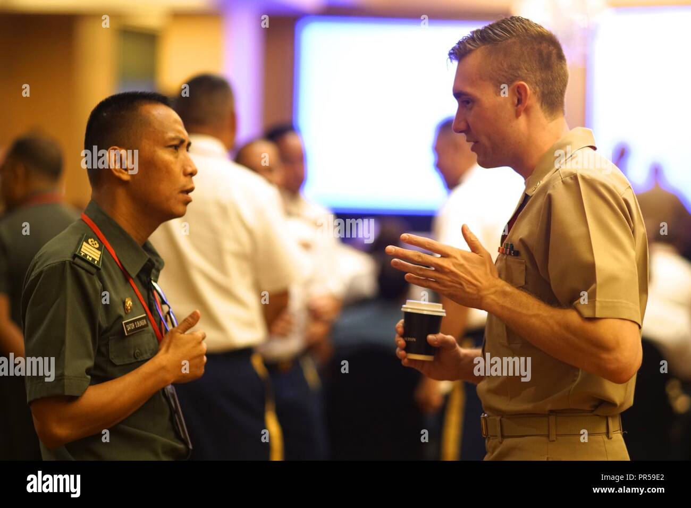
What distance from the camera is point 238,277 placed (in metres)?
2.74

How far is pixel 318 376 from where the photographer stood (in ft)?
13.5

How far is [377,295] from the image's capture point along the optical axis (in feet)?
12.8

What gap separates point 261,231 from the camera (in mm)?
2795

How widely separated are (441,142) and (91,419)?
7.72 ft

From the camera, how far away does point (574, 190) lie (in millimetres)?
1570

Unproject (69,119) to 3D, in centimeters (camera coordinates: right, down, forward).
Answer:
(-278, -136, 792)

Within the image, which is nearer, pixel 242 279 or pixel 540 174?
pixel 540 174

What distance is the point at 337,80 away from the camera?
7117 mm

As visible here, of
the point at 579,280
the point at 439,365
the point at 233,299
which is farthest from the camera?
the point at 233,299

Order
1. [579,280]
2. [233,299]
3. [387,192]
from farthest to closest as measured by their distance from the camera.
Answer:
[387,192], [233,299], [579,280]

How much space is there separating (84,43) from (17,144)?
4942 mm

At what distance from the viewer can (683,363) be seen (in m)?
3.85

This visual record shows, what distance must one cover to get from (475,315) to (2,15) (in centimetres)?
649

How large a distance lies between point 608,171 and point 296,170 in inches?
107

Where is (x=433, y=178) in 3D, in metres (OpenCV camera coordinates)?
(0.79, -0.68, 7.03)

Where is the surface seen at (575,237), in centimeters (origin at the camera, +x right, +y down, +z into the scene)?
(45, -3, 153)

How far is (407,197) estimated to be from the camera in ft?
23.1

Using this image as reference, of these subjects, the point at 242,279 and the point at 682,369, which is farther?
the point at 682,369

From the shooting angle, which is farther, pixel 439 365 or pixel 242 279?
pixel 242 279

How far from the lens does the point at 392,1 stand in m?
7.08

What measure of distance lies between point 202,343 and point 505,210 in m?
1.78

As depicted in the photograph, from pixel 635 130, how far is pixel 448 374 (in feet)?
17.6
